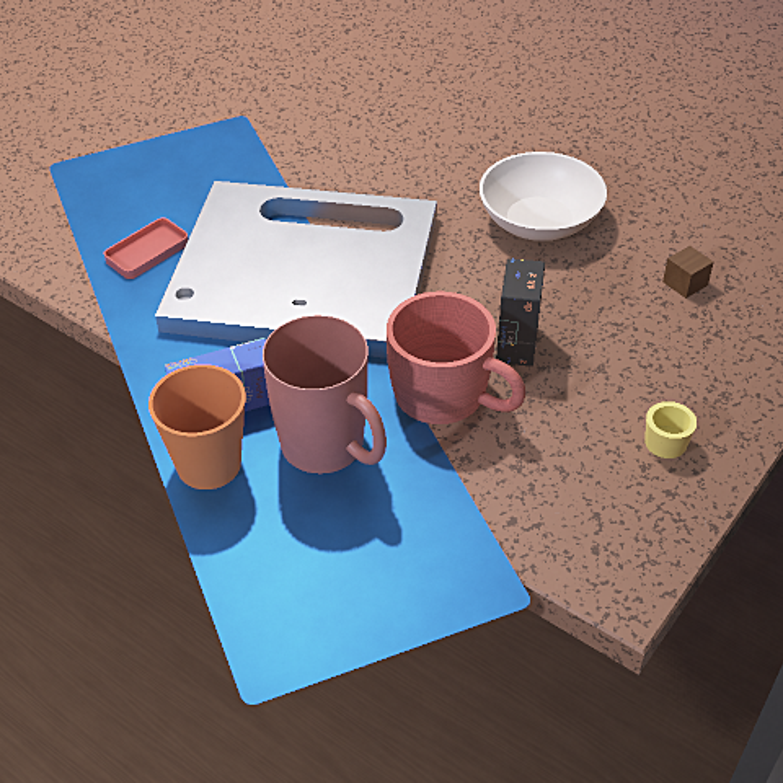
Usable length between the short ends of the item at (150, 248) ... 7.0 centimeters
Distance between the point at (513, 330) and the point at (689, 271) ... 17.5 centimeters
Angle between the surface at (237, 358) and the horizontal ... 0 deg
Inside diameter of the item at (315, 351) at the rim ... 7.5 centimeters
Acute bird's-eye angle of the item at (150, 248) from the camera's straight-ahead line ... 45 deg
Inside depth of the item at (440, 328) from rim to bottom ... 6.6 centimeters
